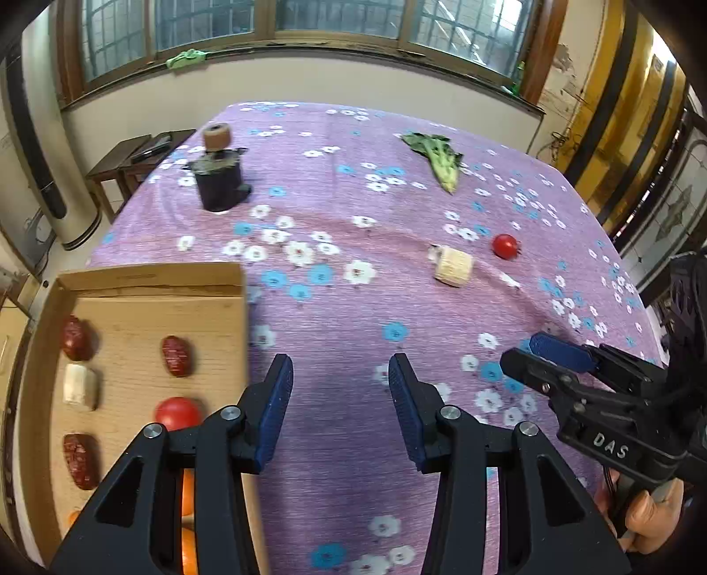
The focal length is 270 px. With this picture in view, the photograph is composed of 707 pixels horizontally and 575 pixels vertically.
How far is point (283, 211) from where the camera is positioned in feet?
0.898

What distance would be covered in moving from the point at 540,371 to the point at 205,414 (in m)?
0.214

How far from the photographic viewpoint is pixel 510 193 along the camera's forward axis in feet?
1.336

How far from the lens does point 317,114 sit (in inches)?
18.75

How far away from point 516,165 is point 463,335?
0.515 meters

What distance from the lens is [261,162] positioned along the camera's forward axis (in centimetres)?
34.4

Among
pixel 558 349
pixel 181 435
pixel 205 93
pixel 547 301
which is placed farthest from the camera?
pixel 205 93

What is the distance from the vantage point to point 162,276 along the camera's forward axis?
0.178 meters

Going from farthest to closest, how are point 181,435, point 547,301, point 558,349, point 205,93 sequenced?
point 205,93, point 547,301, point 558,349, point 181,435

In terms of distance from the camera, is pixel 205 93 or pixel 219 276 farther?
pixel 205 93

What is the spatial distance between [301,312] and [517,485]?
0.194 metres

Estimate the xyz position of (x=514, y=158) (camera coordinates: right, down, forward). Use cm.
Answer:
(39.8, -31.5, 53.1)

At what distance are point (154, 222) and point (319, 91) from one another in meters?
1.088

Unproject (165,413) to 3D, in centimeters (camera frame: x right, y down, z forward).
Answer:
(-11.4, 7.7, 12.4)

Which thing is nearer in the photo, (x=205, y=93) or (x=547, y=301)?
(x=547, y=301)

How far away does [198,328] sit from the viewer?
0.618ft

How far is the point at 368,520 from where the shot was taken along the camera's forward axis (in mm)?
131

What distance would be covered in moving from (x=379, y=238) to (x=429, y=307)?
8.4 centimetres

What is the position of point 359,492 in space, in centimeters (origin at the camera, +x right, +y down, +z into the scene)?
(0.6, 13.4, 14.3)

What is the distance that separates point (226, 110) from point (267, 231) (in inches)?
17.51

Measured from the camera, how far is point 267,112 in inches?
18.34

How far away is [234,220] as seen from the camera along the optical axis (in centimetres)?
25.5

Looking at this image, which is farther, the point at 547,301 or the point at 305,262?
the point at 547,301
